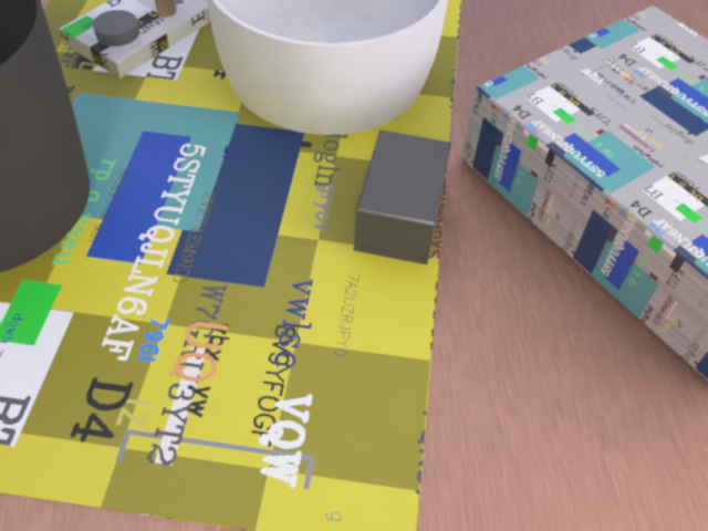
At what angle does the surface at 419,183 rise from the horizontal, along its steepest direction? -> roughly 0 degrees
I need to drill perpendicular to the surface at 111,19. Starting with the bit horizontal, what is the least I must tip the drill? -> roughly 90 degrees
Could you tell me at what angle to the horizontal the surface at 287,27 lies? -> roughly 0 degrees
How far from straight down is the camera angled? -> roughly 38 degrees
